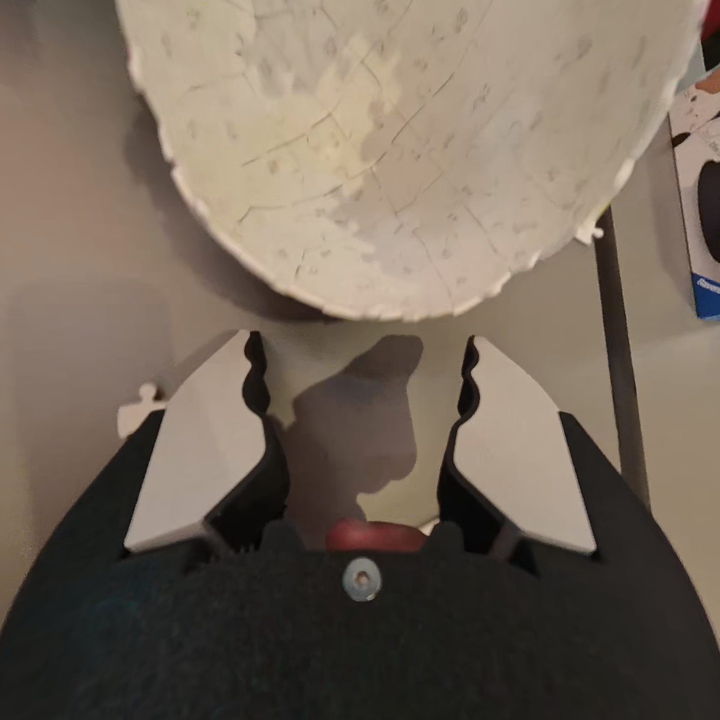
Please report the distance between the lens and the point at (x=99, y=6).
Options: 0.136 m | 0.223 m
0.136 m
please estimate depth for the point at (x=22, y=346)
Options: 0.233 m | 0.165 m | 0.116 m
0.116 m
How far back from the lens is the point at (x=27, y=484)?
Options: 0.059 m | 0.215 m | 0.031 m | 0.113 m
0.113 m
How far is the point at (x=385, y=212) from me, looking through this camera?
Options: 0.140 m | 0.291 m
0.140 m
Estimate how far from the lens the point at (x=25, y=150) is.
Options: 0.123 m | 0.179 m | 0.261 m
0.123 m
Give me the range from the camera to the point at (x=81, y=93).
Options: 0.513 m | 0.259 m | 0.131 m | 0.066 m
0.131 m
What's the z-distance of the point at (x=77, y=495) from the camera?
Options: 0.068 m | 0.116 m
0.116 m
